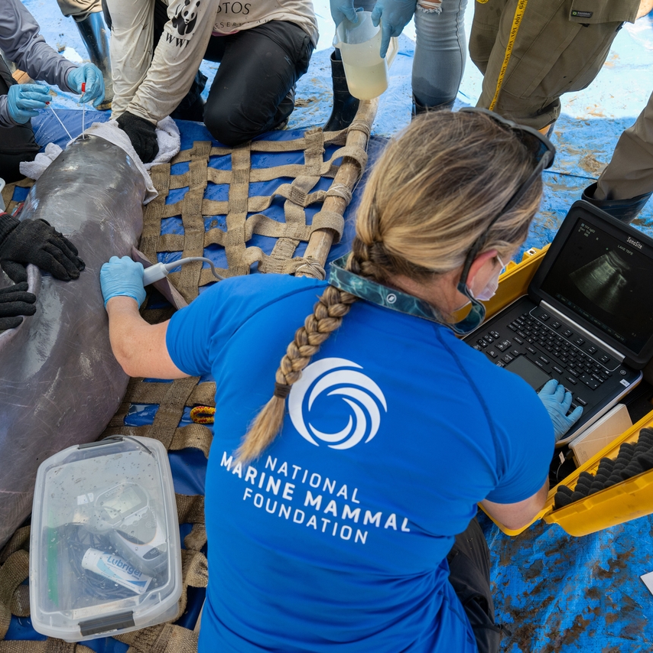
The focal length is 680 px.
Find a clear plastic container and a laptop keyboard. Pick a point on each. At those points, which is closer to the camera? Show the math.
Clear plastic container: pixel (104, 540), depth ~ 112.0 cm
Laptop keyboard: pixel (551, 349), depth ~ 125.8 cm
Depths: 112.0 < 125.8
Closer: clear plastic container
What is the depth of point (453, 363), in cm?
75.6
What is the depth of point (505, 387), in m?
0.77
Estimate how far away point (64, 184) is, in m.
1.43
